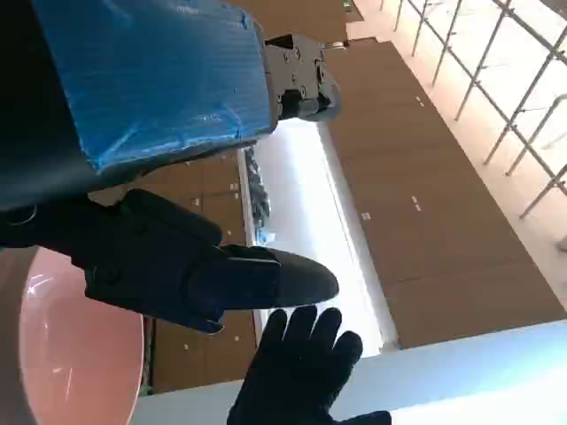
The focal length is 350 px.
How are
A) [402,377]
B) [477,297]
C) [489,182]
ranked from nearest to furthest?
[402,377] < [477,297] < [489,182]

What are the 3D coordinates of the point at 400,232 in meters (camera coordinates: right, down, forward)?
(0.766, 0.114, 2.242)

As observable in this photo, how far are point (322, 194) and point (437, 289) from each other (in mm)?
1078

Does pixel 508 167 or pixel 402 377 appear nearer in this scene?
pixel 402 377

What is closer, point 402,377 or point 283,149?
point 402,377

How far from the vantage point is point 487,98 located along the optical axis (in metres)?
2.956

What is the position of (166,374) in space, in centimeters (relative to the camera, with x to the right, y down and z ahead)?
(-62.0, 85.6, 184.1)

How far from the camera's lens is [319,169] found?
9.215ft

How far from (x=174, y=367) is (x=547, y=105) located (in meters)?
3.048

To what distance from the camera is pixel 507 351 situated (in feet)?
3.392

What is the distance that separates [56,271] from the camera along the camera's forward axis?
309 millimetres

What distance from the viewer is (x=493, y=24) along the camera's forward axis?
2887 millimetres

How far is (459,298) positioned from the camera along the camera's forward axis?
77.41 inches

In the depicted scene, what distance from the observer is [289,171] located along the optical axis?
112.07 inches

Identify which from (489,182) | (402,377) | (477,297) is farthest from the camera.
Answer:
(489,182)

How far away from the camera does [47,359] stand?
11.58 inches

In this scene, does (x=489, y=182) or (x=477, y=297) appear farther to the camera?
(x=489, y=182)

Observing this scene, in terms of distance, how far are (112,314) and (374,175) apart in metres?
2.372

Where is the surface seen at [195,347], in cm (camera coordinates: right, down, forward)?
(-47.9, 73.2, 190.7)

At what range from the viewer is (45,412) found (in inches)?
10.37

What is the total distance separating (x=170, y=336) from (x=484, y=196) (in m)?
2.183

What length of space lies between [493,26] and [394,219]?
6.561 feet

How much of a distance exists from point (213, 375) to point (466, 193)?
196.9 centimetres
